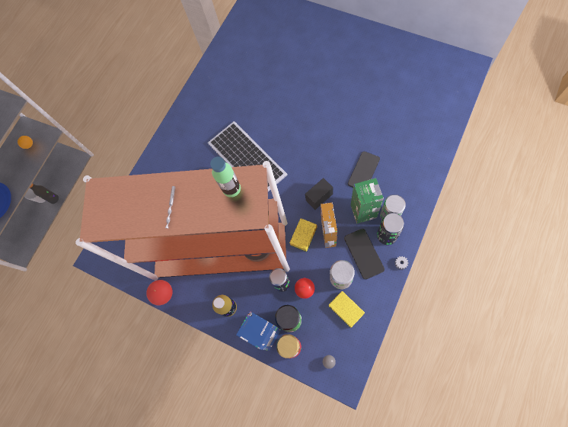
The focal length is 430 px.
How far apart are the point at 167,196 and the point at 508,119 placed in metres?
2.17

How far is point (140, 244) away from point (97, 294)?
4.274 feet

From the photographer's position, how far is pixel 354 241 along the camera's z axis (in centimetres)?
144.8

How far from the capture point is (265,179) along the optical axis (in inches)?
40.70

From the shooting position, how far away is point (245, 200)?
102.1 cm

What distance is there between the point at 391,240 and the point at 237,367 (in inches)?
47.18

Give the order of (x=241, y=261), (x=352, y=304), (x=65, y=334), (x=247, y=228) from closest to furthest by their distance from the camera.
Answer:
1. (x=247, y=228)
2. (x=352, y=304)
3. (x=241, y=261)
4. (x=65, y=334)

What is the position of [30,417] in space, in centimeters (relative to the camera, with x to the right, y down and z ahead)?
(-126.5, 101.8, 219.8)

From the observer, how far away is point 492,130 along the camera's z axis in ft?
8.05

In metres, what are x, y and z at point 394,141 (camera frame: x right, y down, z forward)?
(0.398, -0.260, 1.558)

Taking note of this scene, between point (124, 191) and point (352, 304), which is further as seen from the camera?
point (352, 304)

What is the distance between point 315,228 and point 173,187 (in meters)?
0.56

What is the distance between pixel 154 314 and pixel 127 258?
1150 mm

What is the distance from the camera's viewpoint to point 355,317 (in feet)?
4.44

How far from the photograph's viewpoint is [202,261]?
1472 mm

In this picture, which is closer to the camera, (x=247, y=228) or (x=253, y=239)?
(x=247, y=228)

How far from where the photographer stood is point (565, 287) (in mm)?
2149

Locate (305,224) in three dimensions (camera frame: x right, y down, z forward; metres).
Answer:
(0.073, 0.037, 1.456)

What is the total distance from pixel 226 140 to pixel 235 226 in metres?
0.68

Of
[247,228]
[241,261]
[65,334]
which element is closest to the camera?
[247,228]

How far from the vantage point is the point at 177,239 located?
125.6 centimetres

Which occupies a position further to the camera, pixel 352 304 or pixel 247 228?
pixel 352 304

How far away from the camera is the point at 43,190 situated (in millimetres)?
2426
